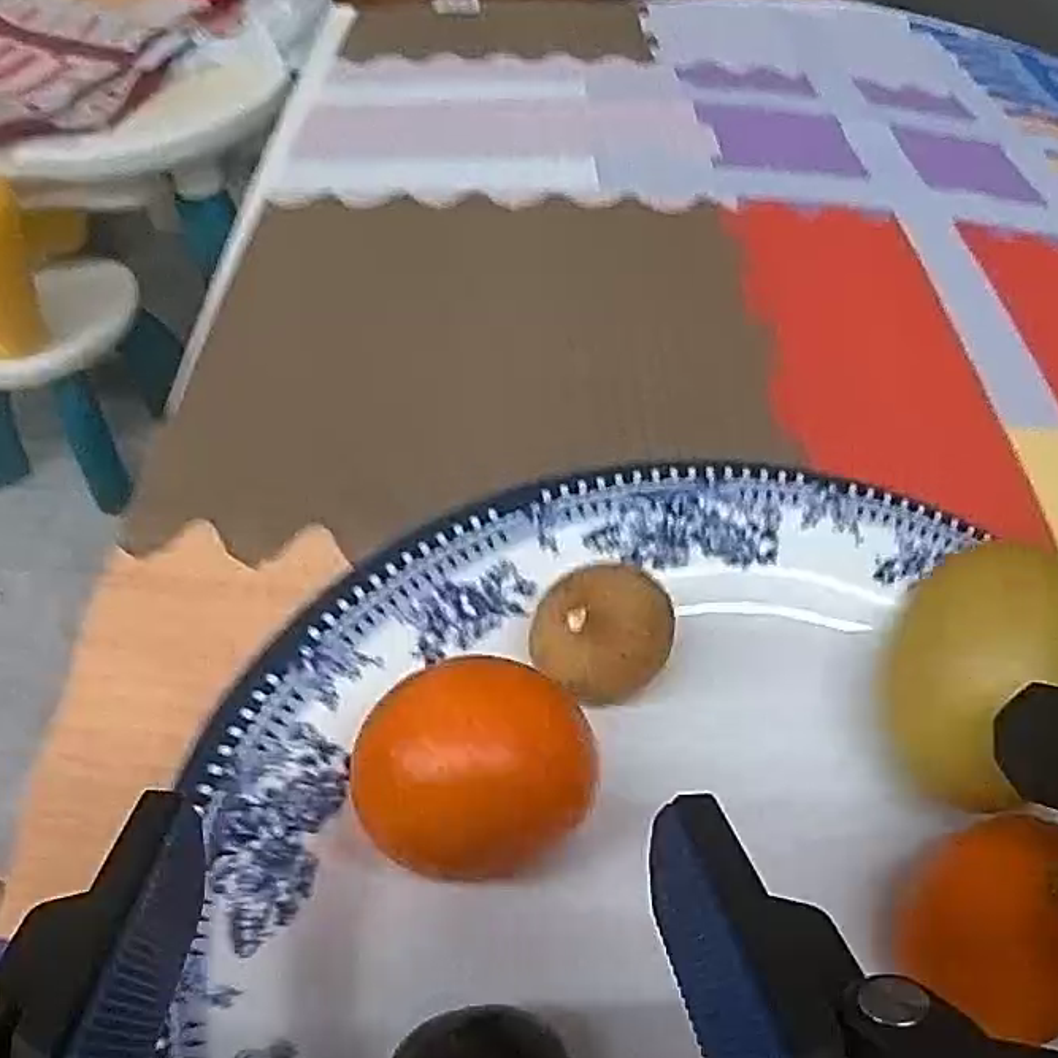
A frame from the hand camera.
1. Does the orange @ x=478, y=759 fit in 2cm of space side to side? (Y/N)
N
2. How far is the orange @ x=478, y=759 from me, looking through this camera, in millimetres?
143mm
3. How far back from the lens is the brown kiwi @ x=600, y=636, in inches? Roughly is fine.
7in
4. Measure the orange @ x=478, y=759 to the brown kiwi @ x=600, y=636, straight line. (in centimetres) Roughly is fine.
4cm
